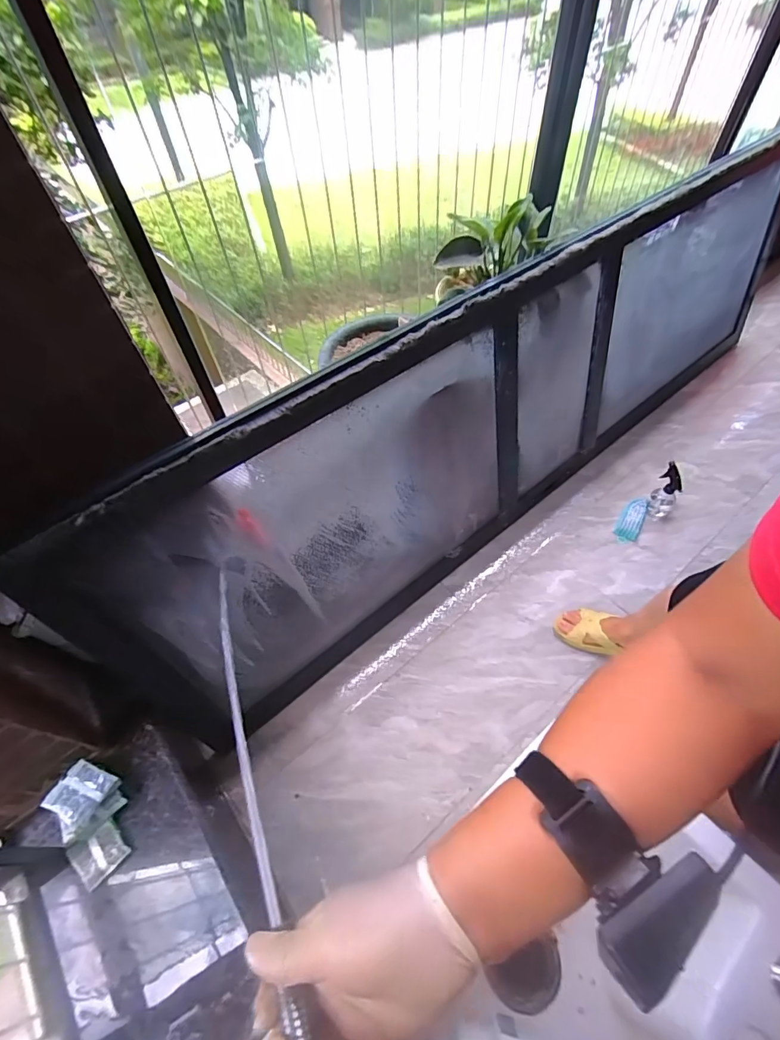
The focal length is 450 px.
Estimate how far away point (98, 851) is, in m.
0.651
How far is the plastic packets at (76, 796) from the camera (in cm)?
66.3
